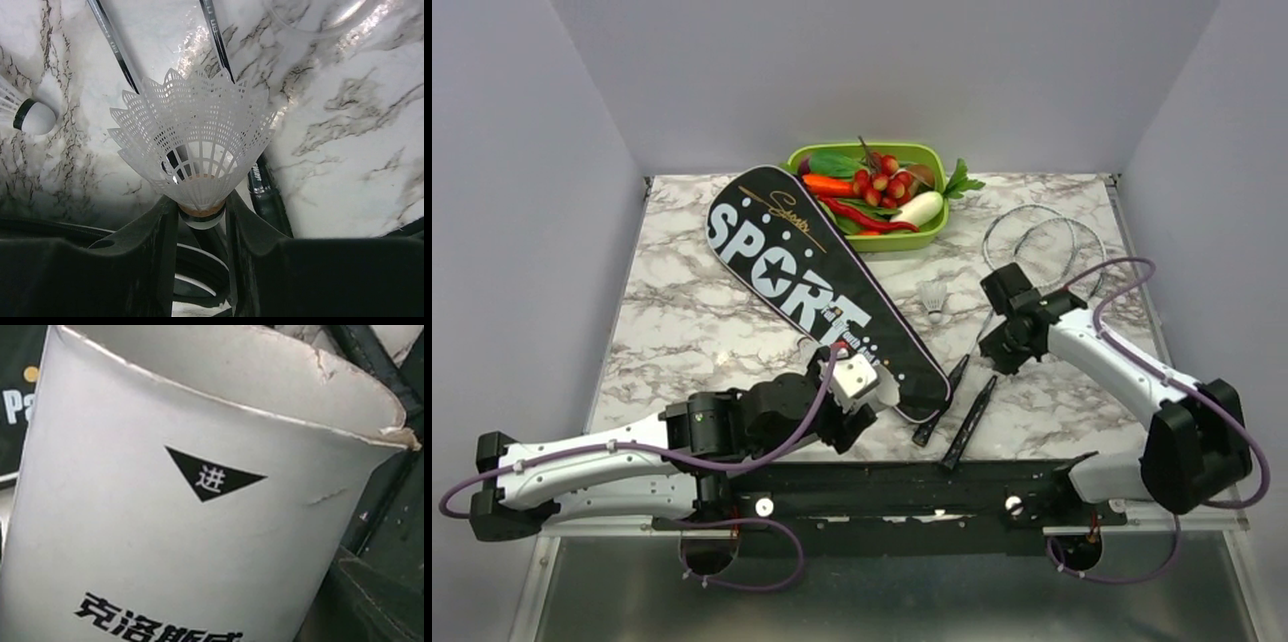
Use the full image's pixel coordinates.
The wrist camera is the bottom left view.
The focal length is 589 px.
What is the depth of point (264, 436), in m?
0.081
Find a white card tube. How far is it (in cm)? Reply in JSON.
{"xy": [189, 484], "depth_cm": 8.4}
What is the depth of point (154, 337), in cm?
13.0
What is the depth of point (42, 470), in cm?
9.6
